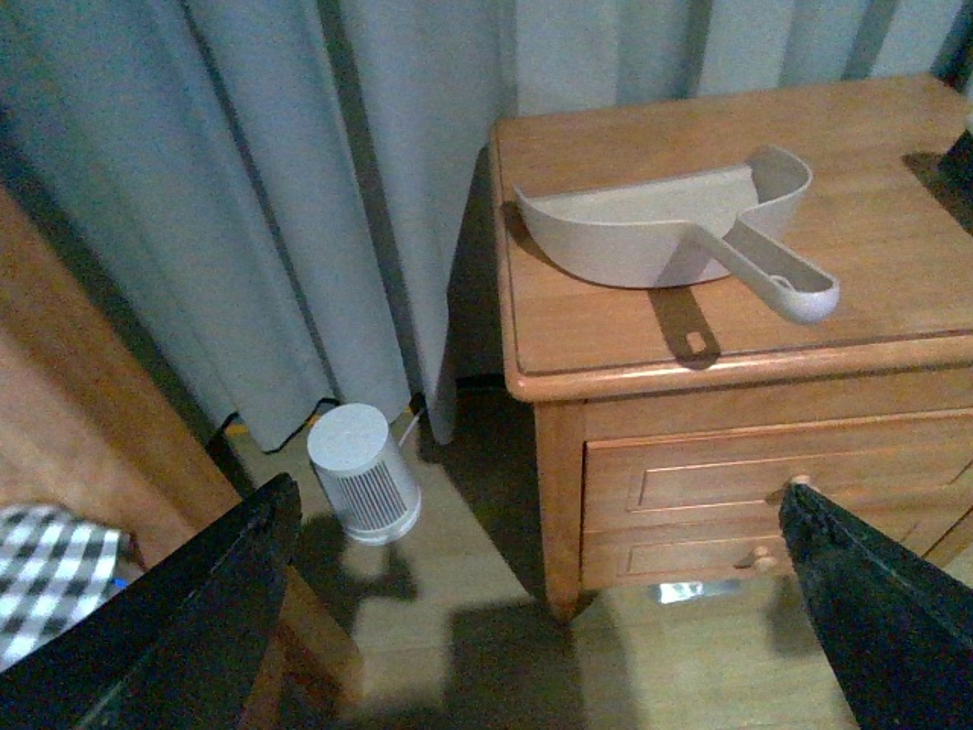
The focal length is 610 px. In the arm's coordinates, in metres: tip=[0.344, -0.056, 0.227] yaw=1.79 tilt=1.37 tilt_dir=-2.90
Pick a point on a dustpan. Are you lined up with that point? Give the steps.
Dustpan: at (690, 228)
Where the gripper would land if lowered straight down: below the image
Gap right in the image ≈ 0.112 m
Gap up in the image ≈ 0.292 m
Image right, in the arm's axes = (cos(yaw), sin(yaw)) = (cos(1.79), sin(1.79)) = (-0.217, 0.976)
Image up, in the arm's axes = (-sin(yaw), cos(yaw)) = (-0.976, -0.217)
Move = gap right * image right + gap up * image up = 0.112 * (-0.217, 0.976) + 0.292 * (-0.976, -0.217) = (-0.309, 0.046) m
Goal = tip + move = (0.344, -0.056) + (-0.309, 0.046) = (0.035, -0.010) m
Length of the move = sqrt((-0.309)^2 + 0.046^2) = 0.312 m
Lined up (within 0.02 m)? 0.312 >= 0.02, so no
